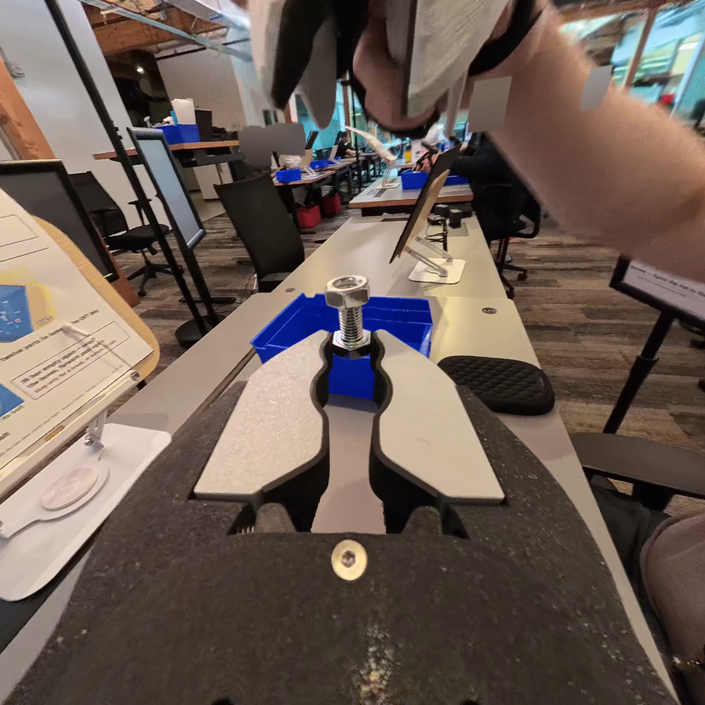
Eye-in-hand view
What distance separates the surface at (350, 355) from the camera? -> The camera is separated from the surface at (350, 355) by 13 cm.
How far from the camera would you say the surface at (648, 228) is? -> Relative to the camera, the surface at (648, 228) sits at a depth of 25 cm.
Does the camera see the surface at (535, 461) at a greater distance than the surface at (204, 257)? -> No.
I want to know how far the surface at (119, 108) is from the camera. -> The camera's distance to the surface at (119, 108) comes out to 438 cm.
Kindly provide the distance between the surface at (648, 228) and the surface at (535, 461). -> A straight line from the surface at (648, 228) to the surface at (535, 461) would be 30 cm long.
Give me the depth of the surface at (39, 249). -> The camera sees the surface at (39, 249) at a depth of 35 cm.
